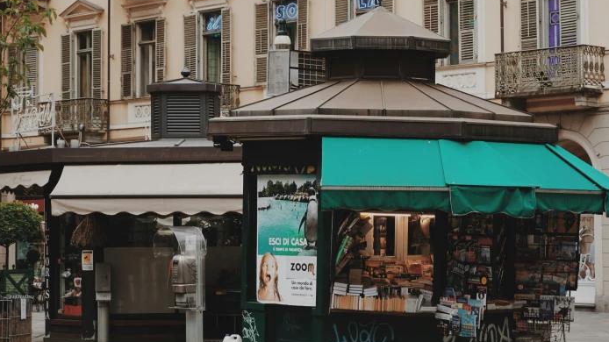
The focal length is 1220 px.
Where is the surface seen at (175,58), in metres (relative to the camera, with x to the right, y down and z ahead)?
(-3.72, -3.24, 35.03)

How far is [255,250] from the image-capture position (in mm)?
13775

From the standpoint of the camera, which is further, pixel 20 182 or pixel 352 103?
pixel 20 182

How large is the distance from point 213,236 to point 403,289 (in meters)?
6.09

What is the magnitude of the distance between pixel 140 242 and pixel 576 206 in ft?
26.0

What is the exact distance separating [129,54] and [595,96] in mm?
15134

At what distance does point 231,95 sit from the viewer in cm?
3294

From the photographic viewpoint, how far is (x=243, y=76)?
33.3 meters

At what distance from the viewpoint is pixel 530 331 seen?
13.8 metres

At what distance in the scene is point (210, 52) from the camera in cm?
3443

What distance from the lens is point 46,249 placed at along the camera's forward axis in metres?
19.5

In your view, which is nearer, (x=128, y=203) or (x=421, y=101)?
(x=421, y=101)

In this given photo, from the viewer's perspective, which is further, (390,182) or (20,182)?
(20,182)

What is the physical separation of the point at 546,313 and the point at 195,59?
2175cm

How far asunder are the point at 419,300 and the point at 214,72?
72.3 ft

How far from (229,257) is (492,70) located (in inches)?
453

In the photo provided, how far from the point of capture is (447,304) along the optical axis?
504 inches

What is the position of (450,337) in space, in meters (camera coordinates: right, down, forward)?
(1.55, 1.76, 12.97)

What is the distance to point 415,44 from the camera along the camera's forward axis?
14.0 metres

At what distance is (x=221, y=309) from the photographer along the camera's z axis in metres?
17.8

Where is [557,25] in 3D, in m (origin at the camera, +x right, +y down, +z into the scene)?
(5.56, -3.19, 26.90)
